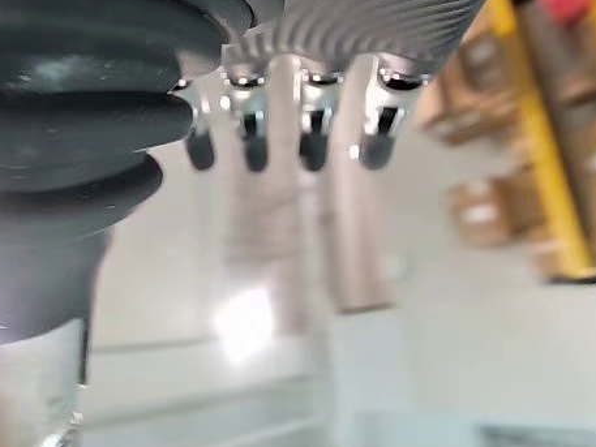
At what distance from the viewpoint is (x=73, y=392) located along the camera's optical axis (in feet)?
0.350

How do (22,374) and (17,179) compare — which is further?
(22,374)

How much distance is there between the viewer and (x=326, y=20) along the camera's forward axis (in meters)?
0.098

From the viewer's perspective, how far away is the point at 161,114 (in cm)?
7.3

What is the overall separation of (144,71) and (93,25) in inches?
0.55

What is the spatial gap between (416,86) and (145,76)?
0.103m

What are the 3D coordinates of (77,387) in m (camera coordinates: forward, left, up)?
(0.108, 0.063, -0.047)

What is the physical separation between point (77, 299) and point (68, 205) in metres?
0.022

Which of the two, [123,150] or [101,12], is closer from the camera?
[101,12]

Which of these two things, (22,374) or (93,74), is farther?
(22,374)

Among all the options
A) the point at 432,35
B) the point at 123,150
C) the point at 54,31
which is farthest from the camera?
the point at 432,35

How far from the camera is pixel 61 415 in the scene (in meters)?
0.107

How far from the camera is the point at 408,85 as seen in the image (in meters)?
0.138

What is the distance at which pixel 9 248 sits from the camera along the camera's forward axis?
0.060 metres

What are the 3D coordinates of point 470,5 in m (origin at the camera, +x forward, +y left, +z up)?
(0.103, -0.043, 0.055)

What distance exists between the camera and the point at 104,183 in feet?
0.238

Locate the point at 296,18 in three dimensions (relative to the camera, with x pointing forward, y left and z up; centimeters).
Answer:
(9.5, 0.0, 4.9)

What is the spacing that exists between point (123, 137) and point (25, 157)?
0.054ft

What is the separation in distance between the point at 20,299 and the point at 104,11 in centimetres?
5.2

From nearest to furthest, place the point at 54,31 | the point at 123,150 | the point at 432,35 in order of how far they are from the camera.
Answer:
the point at 54,31 → the point at 123,150 → the point at 432,35

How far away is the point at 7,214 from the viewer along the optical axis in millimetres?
57

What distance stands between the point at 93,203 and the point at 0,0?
36mm

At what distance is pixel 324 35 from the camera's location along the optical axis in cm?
10.3
